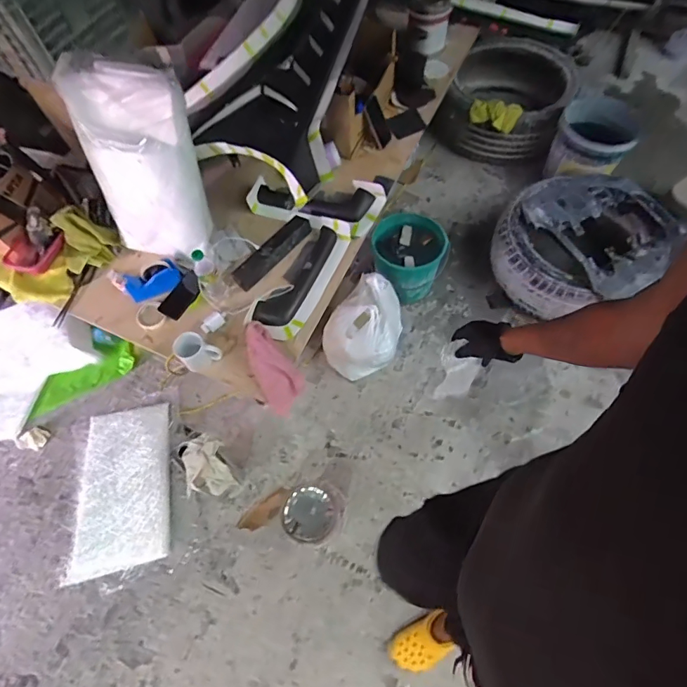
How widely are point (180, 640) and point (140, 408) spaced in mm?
736

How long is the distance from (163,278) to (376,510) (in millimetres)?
980

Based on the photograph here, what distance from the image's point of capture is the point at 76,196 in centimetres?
154.6

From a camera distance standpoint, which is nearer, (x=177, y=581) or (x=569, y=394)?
(x=177, y=581)

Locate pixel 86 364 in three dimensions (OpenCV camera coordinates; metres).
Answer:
(-0.968, 0.078, 1.682)

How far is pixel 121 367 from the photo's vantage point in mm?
1681

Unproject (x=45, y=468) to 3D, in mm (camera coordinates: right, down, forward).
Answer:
(-1027, 429, 1540)

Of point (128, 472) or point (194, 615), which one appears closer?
point (194, 615)

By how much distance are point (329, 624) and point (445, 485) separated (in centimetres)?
54.1

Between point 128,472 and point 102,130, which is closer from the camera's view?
point 102,130

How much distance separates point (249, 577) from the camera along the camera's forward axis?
1.37m

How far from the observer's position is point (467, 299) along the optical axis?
1840 mm

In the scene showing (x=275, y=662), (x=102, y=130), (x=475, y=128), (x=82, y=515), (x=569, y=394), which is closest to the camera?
(x=102, y=130)

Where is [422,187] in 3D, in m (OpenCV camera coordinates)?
(0.381, -0.754, 2.156)

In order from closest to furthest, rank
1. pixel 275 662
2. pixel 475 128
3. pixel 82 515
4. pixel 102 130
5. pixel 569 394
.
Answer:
1. pixel 102 130
2. pixel 275 662
3. pixel 82 515
4. pixel 569 394
5. pixel 475 128

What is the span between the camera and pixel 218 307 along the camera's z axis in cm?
136.0

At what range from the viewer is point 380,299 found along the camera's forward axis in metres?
1.43

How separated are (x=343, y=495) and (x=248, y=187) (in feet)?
3.59

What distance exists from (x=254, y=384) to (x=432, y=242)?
92.4cm

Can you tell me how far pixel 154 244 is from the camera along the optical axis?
55.46 inches

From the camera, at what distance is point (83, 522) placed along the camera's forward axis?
144.4 centimetres

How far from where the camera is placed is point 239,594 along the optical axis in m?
1.35

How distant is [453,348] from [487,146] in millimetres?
1687
